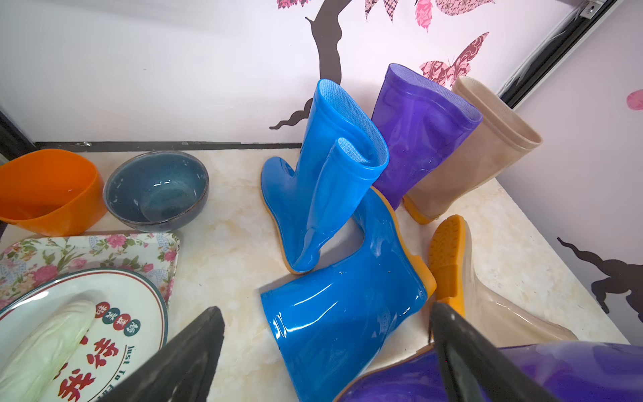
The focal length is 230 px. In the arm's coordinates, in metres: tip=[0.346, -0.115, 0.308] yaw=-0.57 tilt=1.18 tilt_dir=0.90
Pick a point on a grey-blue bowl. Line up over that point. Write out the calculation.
Grey-blue bowl: at (155, 191)
Spot straight below the gripper: (276, 371)
Gap right in the image ≈ -0.243 m
Gap up in the image ≈ 0.234 m
Image right, in the arm's axes = (cos(yaw), sin(yaw)) = (cos(-0.57), sin(-0.57)) = (0.842, -0.540)
Image up, in the arm's axes = (-sin(yaw), cos(yaw)) = (0.540, 0.842)
Move = gap right × image right + gap up × image up = -0.243 × (0.842, -0.540) + 0.234 × (0.540, 0.842) = (-0.078, 0.328) m
Target = tip + move = (0.346, -0.115) + (-0.078, 0.328) = (0.268, 0.213) m
Distance to move = √((-0.078)² + 0.328²) = 0.337 m
Already lined up (within 0.02 m)? 0.337 ≥ 0.02, so no
